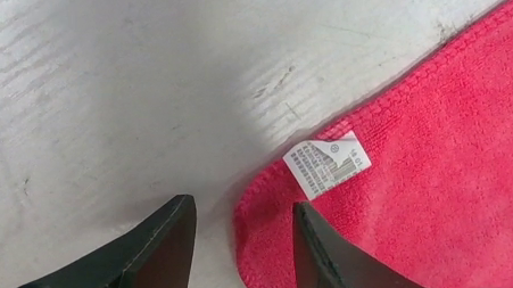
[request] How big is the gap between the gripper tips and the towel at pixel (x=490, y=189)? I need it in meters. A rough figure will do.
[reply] approximately 0.10 meters
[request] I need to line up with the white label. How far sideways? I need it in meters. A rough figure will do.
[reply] right: 0.03 meters
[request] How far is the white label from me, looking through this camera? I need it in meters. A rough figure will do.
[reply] approximately 0.15 meters
